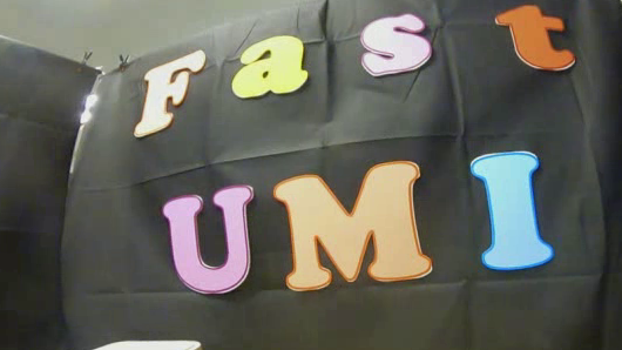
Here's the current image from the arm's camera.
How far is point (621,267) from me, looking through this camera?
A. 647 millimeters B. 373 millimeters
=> A.
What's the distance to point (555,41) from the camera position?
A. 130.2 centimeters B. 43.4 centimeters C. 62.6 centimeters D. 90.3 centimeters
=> D.
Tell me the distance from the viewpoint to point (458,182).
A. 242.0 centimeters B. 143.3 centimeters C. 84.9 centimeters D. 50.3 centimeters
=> C.
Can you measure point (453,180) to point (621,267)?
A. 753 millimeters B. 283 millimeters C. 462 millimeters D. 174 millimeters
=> C.
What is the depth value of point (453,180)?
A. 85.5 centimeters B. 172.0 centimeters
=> A.
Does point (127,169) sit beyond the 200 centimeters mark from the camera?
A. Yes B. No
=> B.
